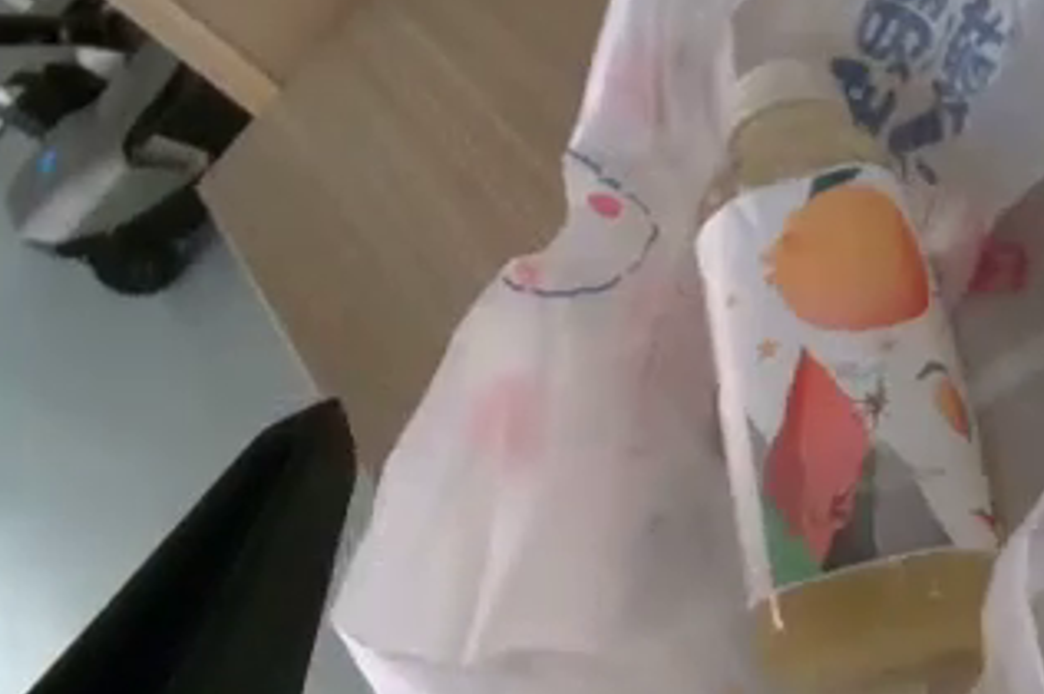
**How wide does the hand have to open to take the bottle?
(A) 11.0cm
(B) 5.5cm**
(B)

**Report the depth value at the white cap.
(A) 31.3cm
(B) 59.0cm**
(A)

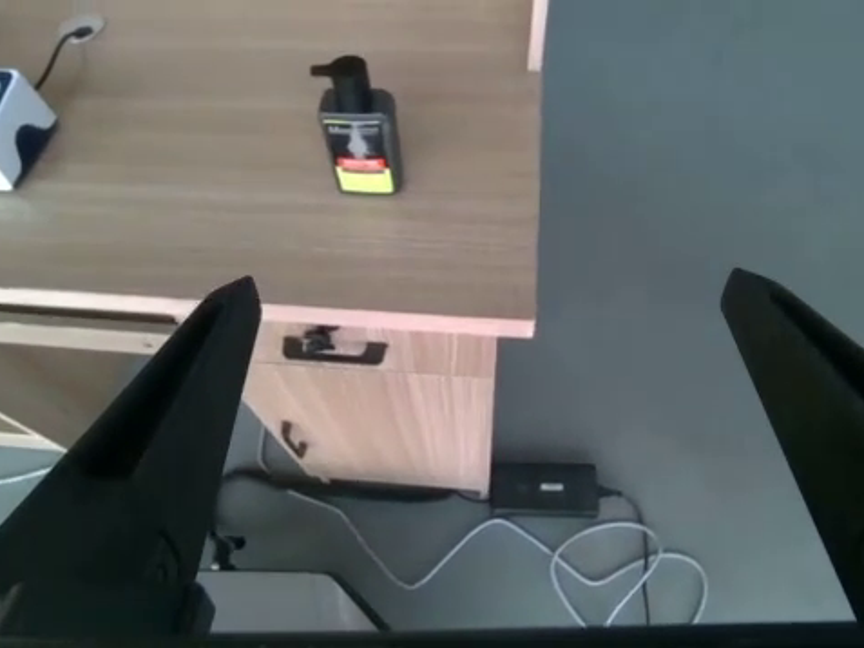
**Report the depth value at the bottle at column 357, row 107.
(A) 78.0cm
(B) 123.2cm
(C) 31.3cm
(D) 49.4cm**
(D)

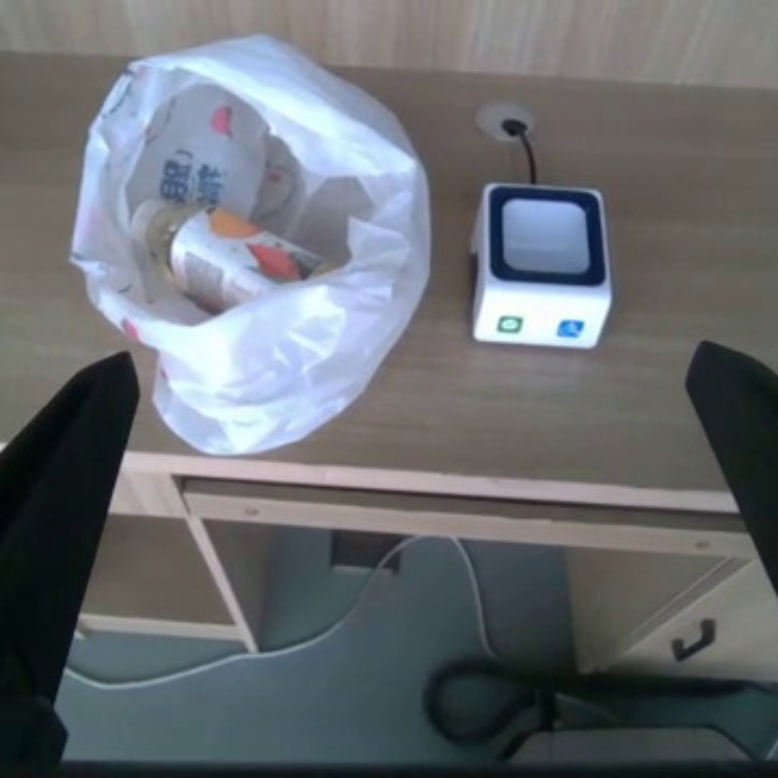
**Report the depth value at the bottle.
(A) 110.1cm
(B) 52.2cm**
(B)

